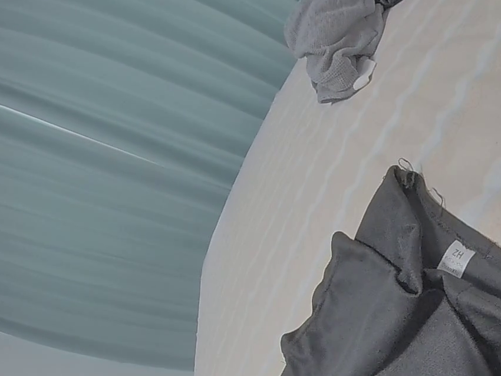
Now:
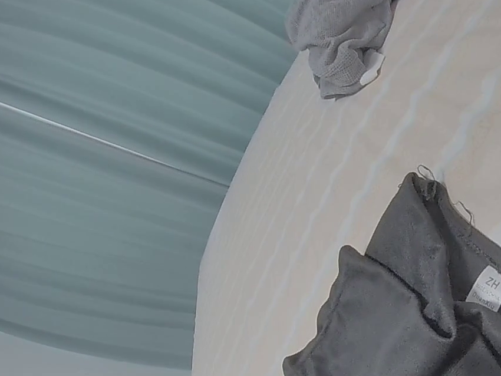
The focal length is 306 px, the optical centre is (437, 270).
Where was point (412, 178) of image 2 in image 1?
[394, 170]
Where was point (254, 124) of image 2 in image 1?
[255, 129]
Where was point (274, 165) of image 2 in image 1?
[275, 166]
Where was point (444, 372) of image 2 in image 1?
[416, 333]
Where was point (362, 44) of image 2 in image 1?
[355, 52]
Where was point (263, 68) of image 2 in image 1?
[262, 73]
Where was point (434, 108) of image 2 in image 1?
[415, 109]
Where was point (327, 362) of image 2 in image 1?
[321, 337]
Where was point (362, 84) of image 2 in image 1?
[355, 89]
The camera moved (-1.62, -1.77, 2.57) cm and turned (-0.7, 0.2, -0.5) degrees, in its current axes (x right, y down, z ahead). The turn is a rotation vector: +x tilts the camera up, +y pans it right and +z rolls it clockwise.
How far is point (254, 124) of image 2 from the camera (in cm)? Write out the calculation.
In image 1: (255, 129)
Lens distortion: too large to triangulate
Depth ≈ 127.6 cm
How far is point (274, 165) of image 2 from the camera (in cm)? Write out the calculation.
In image 1: (275, 166)
Lens distortion: too large to triangulate
Depth ≈ 55.3 cm
